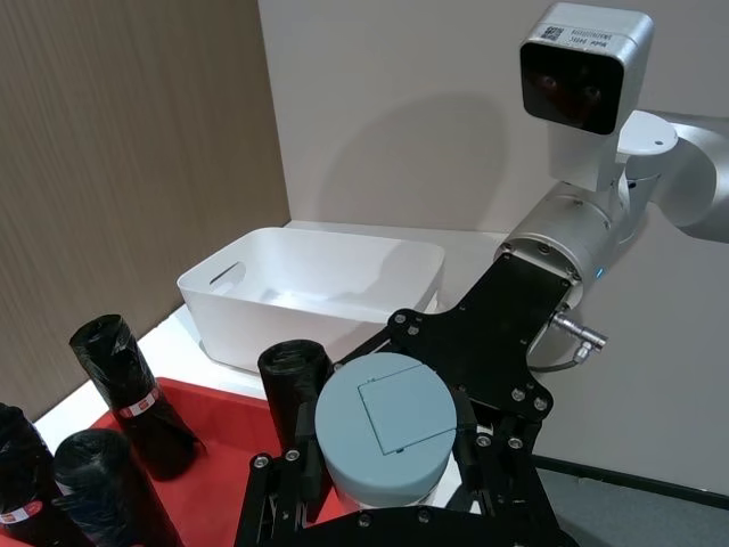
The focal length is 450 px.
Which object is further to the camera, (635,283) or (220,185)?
(635,283)

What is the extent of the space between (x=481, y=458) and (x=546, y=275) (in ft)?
0.431

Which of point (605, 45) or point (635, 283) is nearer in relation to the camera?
point (605, 45)

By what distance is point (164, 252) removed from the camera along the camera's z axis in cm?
67.5

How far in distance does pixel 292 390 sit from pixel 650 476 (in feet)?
3.805

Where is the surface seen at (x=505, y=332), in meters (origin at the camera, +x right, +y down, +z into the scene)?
(0.070, 0.032, 0.226)

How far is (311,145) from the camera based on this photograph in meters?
0.928

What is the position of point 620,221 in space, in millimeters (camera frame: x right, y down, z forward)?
(157, -29, 276)

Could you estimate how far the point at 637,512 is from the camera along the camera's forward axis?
1111mm

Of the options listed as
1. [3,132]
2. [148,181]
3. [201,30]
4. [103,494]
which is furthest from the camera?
[201,30]

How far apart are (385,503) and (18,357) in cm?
51.0

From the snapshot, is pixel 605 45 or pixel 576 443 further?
pixel 576 443

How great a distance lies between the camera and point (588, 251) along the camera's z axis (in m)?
0.253

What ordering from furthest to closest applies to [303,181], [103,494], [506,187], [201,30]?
[303,181] > [506,187] > [201,30] > [103,494]

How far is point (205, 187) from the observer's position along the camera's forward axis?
29.42 inches

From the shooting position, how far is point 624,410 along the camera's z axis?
3.365 feet

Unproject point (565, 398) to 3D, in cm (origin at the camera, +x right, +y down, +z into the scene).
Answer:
(47.0, 30.7, 105.6)

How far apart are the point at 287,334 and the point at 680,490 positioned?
1.163 m

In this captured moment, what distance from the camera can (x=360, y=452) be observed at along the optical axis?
15.4 cm

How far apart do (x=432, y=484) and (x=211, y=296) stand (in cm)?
40.7

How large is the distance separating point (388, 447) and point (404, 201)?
0.801 metres

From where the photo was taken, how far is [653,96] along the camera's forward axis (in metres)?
0.722

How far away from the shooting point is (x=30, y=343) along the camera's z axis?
0.496 metres
